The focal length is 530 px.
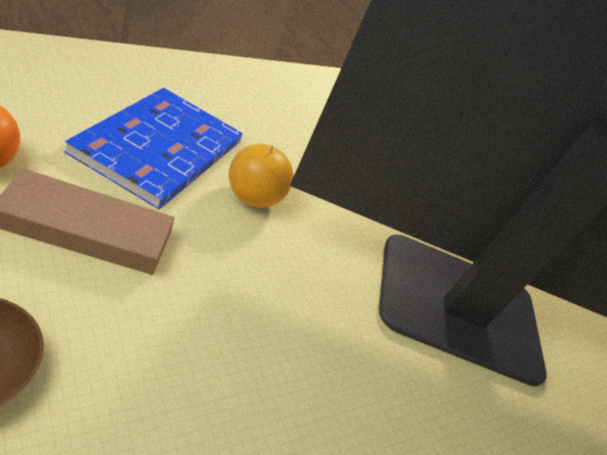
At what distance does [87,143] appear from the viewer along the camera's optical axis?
2.057ft

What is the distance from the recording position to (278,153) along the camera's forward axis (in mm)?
650

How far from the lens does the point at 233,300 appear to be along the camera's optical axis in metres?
0.561

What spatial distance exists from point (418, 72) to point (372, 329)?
282mm

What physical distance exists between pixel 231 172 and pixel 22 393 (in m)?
0.328

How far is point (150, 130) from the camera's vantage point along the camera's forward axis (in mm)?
686

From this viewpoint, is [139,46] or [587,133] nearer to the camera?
[587,133]

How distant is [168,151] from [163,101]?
0.110 m

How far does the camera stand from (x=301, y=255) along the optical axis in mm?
645

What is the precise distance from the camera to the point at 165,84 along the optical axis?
805mm

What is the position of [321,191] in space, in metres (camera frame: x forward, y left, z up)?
(0.603, -0.020, 0.040)

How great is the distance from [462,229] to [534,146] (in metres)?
0.123

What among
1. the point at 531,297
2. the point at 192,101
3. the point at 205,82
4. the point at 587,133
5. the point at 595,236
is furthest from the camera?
the point at 205,82

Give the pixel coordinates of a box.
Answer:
(84, 221)

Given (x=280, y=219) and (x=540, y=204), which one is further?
(x=280, y=219)

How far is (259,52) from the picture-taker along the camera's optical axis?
1.847m

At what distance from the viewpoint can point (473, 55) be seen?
478mm

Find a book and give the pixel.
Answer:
(155, 146)

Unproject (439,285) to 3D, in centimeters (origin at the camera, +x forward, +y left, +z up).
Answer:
(68.0, -17.5, -7.5)

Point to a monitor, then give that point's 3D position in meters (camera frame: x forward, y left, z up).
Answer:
(474,166), at (0.547, -0.177, 0.063)
